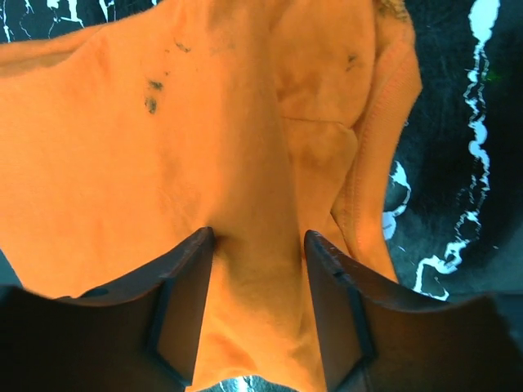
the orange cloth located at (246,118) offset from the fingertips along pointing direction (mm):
21
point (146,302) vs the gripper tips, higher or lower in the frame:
lower
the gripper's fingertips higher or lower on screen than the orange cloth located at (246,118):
lower
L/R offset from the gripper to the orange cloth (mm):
5 left
